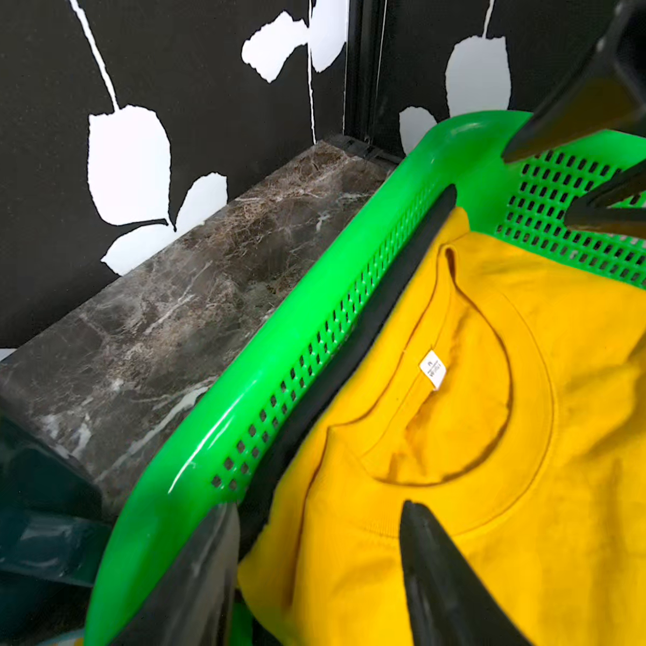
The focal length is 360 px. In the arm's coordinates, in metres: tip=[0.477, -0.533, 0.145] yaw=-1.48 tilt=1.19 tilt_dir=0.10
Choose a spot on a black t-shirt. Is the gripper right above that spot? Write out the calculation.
Black t-shirt: pixel (407, 264)
Going straight down, the gripper lands at: (324, 563)
Gap right in the picture ~ 0.051 m
Gap up in the picture ~ 0.136 m
Picture right, in the arm's axes = (cos(yaw), sin(yaw)) = (cos(-1.48), sin(-1.48)) = (0.091, -0.996)
Picture up, in the arm's axes = (-sin(yaw), cos(yaw)) = (0.996, 0.091)
Move = gap right * picture right + gap up * picture up = 0.051 * (0.091, -0.996) + 0.136 * (0.996, 0.091) = (0.140, -0.038) m
Goal = tip + move = (0.477, -0.533) + (0.140, -0.038) = (0.617, -0.571) m
Distance to move = sqrt(0.140**2 + (-0.038)**2) = 0.145 m
Lined up (within 0.02 m)? 0.145 >= 0.02, so no
